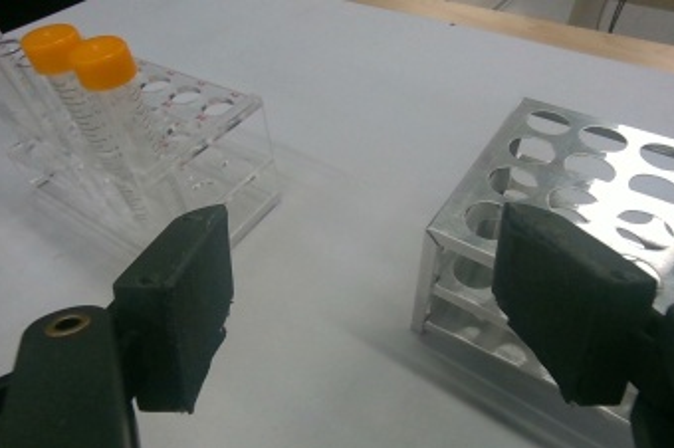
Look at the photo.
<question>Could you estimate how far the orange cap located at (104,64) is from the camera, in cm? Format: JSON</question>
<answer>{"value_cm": 15.0}</answer>
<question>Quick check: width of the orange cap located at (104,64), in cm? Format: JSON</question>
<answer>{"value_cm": 2.0}</answer>
